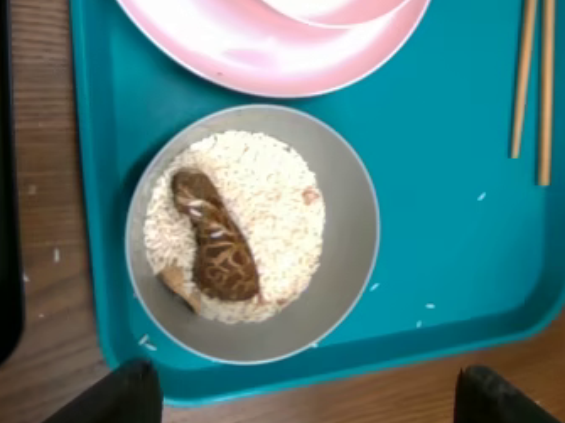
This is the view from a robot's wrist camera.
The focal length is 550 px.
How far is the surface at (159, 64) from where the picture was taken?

0.273 m

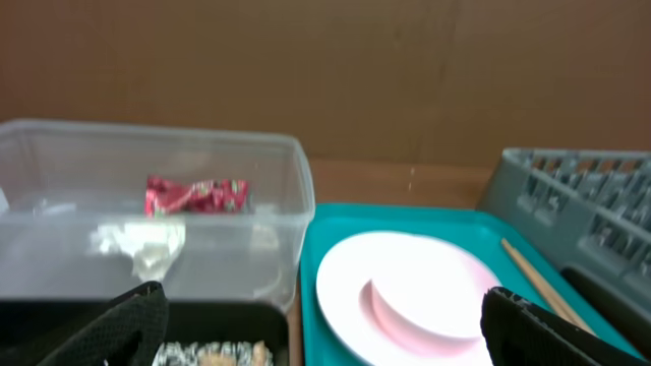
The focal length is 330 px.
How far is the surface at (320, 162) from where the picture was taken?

0.621 m

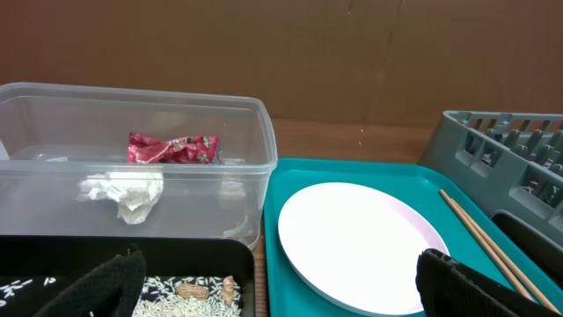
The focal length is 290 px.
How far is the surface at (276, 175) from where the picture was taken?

0.431 m

